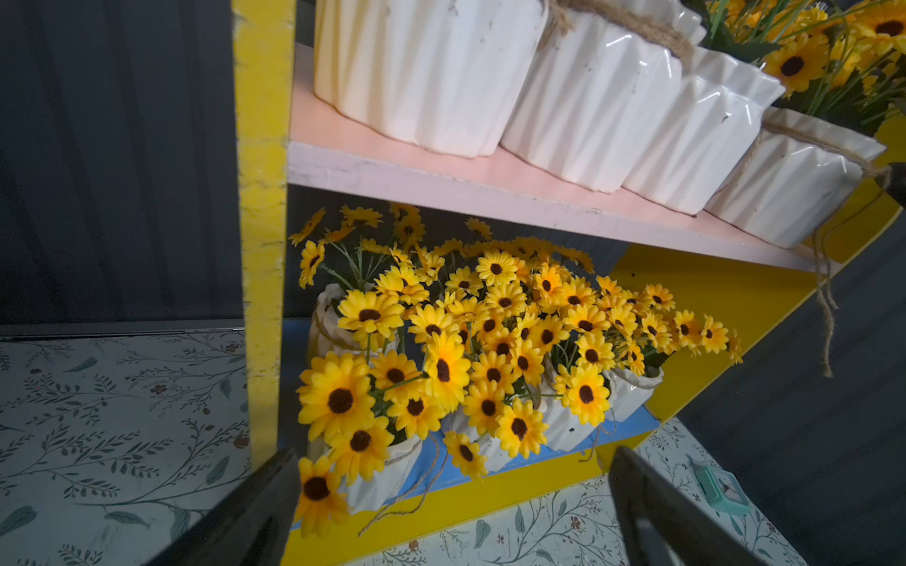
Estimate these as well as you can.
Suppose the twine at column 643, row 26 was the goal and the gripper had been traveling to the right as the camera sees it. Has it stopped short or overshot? Stopped short
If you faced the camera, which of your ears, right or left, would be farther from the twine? Right
